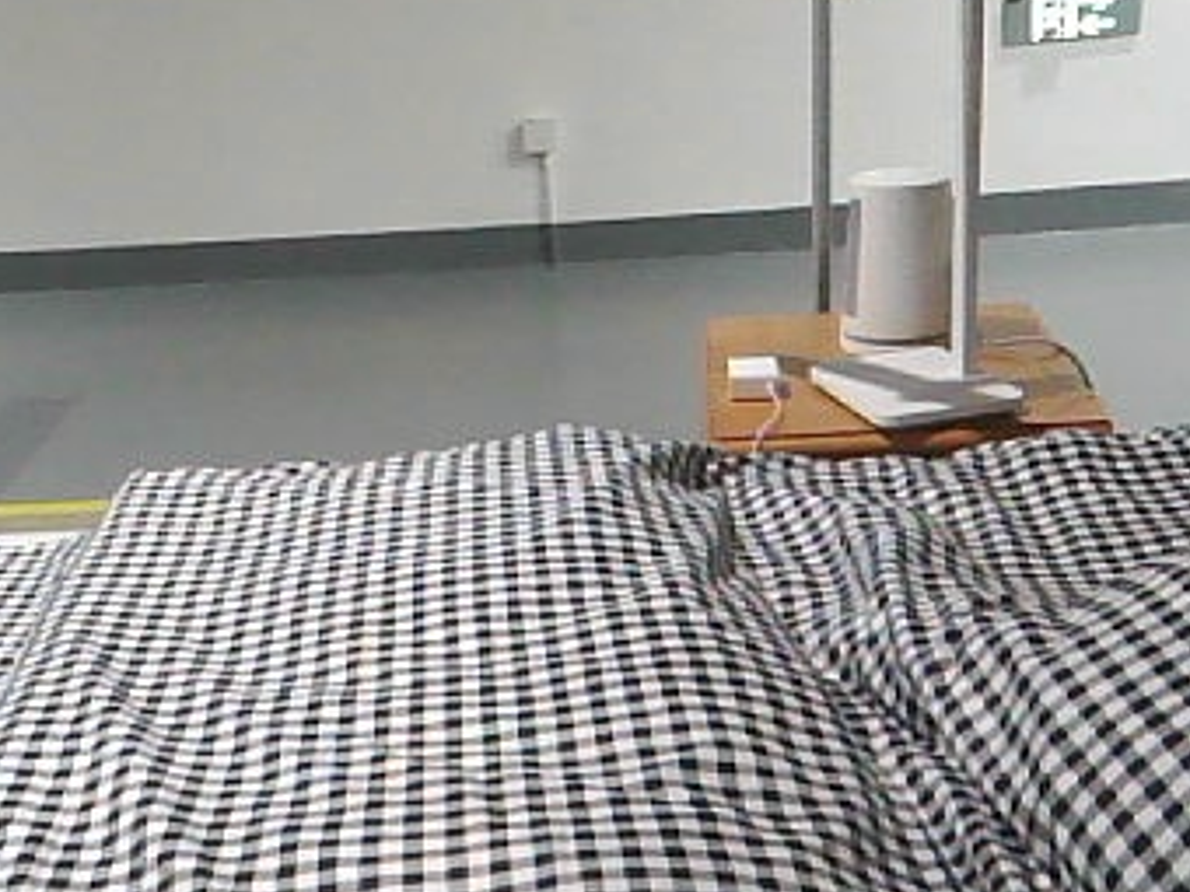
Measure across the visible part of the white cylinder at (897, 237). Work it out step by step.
Real size ≈ 18.3 cm
Endpoints: (897, 169), (897, 341)
Size in the image = 341 - 169 = 172 px
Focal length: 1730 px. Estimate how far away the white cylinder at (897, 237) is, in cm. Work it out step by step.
Depth = focal length · real size / size in the image = 1730 · 18.3 / 172 = 184.1 cm
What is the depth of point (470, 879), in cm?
82.5
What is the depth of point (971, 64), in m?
1.670
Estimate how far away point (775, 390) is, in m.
1.818
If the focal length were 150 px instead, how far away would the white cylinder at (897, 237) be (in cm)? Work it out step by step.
Depth = focal length · real size / size in the image = 150 · 18.3 / 172 = 16.0 cm
